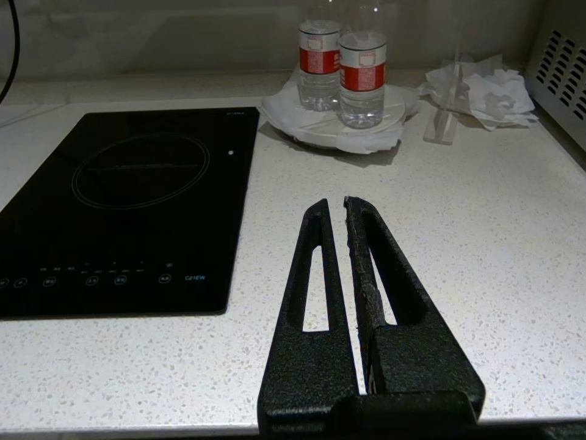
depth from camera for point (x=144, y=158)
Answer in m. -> Its depth is about 0.598 m.
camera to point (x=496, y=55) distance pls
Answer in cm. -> 69.3 cm or so.
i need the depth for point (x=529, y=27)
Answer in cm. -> That's 66.4 cm.
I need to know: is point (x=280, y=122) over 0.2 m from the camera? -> Yes.
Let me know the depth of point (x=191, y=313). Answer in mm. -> Depth: 388 mm.
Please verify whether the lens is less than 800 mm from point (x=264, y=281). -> Yes.
